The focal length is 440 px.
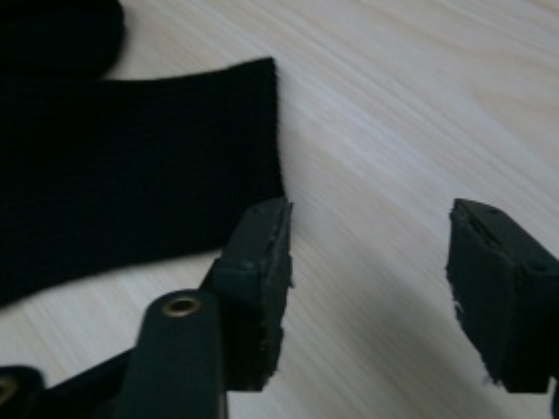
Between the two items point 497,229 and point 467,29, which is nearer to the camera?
point 497,229

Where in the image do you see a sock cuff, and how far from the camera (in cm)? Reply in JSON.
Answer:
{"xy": [109, 185], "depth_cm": 16.8}

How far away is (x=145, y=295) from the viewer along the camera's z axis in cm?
14.9

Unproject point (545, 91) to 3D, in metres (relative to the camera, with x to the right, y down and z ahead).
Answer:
(0.095, -0.042, 0.145)

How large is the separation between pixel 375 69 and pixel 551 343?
0.407 ft

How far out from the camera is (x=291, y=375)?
0.422ft

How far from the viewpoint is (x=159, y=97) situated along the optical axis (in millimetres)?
181

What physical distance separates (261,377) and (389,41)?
0.141 metres

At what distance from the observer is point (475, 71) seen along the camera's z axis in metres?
0.154

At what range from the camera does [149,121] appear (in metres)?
0.177

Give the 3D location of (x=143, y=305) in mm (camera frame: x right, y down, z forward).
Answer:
(-44, 31, 148)

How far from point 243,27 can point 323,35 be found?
0.036m

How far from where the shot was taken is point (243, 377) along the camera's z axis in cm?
7.7

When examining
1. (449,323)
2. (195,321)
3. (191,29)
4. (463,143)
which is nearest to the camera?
(195,321)

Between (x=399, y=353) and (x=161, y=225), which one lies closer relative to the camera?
(x=399, y=353)

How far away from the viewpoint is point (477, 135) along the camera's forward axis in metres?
0.144

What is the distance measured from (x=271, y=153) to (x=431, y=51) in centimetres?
7.4

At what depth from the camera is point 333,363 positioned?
0.127 m
